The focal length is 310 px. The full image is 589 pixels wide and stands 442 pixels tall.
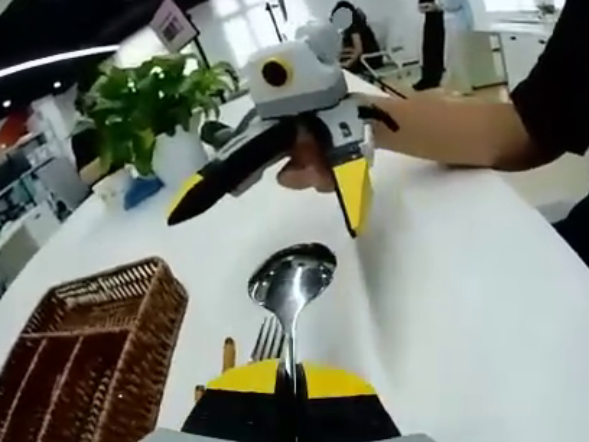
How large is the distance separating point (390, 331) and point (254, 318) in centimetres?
8.9

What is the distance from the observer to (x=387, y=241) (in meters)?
0.233

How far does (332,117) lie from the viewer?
0.635 feet

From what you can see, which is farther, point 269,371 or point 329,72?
point 329,72

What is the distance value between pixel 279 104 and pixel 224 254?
0.491 feet

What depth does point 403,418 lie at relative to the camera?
11.2cm

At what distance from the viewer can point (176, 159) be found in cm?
60.3

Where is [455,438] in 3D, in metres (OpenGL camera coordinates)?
(0.069, -0.094, -0.093)

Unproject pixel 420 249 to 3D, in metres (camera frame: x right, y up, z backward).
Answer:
(0.094, -0.021, -0.213)

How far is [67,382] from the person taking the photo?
0.147 m

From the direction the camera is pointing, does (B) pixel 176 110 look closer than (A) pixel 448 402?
No

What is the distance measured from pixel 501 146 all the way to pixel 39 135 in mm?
5761

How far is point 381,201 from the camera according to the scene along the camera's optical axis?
29.1 cm

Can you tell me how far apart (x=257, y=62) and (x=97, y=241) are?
0.398 metres

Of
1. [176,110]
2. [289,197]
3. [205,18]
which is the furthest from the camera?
[205,18]

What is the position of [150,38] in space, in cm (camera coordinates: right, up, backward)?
(-222.7, 281.3, -372.3)

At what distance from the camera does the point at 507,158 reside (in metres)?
0.276

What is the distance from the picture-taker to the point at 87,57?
3598 mm

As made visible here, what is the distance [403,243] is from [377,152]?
226 millimetres

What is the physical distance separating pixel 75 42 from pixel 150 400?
511.5 centimetres

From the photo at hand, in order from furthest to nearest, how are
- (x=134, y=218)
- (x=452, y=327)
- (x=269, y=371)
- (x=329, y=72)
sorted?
(x=134, y=218)
(x=329, y=72)
(x=452, y=327)
(x=269, y=371)

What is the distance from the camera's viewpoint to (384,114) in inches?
8.54

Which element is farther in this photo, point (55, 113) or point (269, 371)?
point (55, 113)
